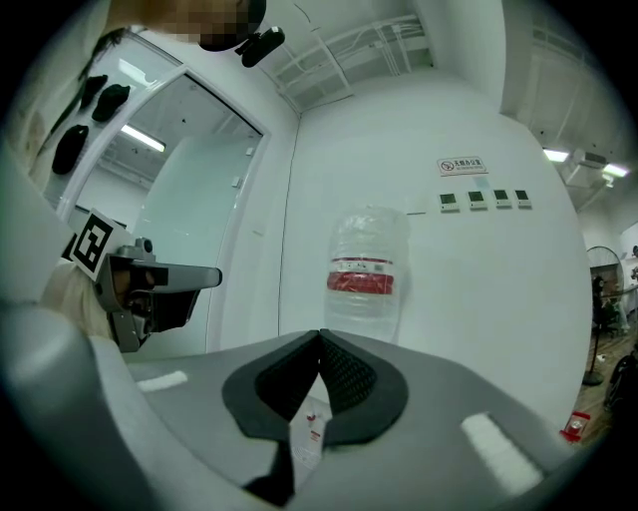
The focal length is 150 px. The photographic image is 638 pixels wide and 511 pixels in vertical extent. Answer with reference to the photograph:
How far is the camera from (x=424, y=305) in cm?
50.7

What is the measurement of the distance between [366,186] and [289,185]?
2.085 feet

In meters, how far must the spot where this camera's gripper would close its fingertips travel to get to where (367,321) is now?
0.343

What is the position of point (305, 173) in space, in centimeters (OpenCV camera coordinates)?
(-10.7, -62.3, 107.5)

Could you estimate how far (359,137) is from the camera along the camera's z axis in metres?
0.904

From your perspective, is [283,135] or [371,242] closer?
[371,242]

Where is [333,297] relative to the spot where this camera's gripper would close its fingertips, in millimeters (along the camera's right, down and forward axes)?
(50, 83, 347)

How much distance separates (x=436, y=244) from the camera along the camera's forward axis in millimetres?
538

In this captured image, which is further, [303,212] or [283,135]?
[283,135]

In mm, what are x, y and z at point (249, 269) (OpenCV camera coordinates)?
(-478, 110, 976)

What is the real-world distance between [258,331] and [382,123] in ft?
5.567

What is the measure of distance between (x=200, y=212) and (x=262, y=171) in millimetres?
573

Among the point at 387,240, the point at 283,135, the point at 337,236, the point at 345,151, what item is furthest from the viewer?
the point at 283,135

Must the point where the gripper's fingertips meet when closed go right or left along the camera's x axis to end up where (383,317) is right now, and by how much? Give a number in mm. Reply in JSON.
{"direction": "right", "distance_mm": 187}

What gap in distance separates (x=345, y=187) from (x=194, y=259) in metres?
1.043

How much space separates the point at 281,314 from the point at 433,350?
773 mm

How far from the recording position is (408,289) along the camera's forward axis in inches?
21.84

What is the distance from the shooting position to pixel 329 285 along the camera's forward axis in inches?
19.08

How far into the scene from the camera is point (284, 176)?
1.206m

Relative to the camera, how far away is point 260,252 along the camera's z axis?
1055 millimetres

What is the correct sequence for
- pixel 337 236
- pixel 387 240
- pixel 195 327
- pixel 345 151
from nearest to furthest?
pixel 387 240 → pixel 337 236 → pixel 195 327 → pixel 345 151

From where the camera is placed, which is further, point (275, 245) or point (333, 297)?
point (275, 245)

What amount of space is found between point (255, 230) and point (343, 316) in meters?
0.894

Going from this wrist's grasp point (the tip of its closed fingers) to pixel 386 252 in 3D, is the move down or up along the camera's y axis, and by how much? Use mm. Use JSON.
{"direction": "up", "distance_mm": 59}

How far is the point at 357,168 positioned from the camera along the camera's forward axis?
0.840m

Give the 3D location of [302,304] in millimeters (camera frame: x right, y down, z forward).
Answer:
(-91, 275, 785)

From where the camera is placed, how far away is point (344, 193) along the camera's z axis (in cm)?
84.1
